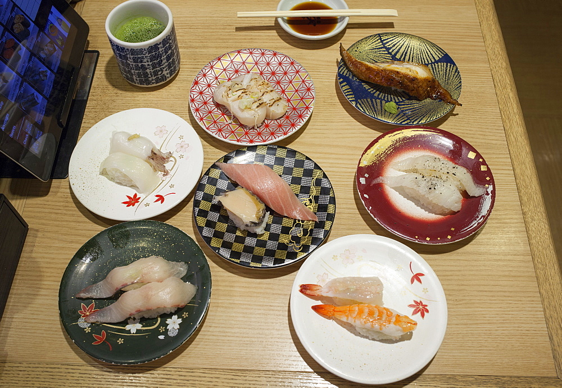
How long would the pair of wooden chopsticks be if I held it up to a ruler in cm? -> My estimate is 20.6 centimeters.
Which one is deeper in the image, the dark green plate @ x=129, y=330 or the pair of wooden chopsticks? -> The pair of wooden chopsticks is the farther one.
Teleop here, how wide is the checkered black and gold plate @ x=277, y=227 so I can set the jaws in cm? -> Somewhere near 14.7 centimeters.
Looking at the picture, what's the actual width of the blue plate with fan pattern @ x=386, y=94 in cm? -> I'd say 15.0 centimeters.
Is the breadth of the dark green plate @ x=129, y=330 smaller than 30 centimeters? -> yes
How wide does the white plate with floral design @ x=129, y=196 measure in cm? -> I'd estimate 14.8 centimeters.
